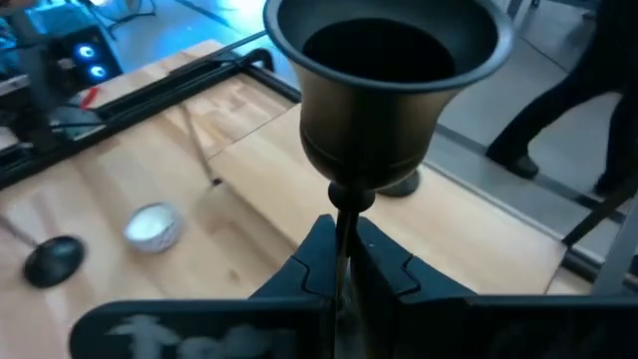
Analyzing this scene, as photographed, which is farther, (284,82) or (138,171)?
(284,82)

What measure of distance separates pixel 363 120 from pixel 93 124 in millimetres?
628

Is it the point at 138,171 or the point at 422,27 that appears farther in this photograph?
the point at 138,171

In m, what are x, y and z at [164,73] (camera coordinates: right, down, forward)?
(-0.331, -0.229, 0.698)

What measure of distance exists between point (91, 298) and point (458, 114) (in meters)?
1.952

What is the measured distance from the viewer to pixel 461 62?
7.8 cm

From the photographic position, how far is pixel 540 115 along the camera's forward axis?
1483mm

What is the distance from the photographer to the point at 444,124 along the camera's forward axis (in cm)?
184.7

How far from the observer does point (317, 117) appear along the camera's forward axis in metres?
0.073

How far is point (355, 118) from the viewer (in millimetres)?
66

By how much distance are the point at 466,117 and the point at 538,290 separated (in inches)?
68.97

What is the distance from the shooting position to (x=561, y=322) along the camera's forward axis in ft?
0.119

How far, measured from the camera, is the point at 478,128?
1.814m

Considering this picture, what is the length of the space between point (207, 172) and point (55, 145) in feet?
0.827

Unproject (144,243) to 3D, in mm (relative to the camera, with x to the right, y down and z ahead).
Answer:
(-209, 78, 388)

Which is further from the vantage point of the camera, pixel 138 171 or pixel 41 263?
pixel 138 171

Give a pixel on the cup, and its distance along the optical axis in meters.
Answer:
(384,69), 0.093 meters

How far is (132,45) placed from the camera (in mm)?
2443
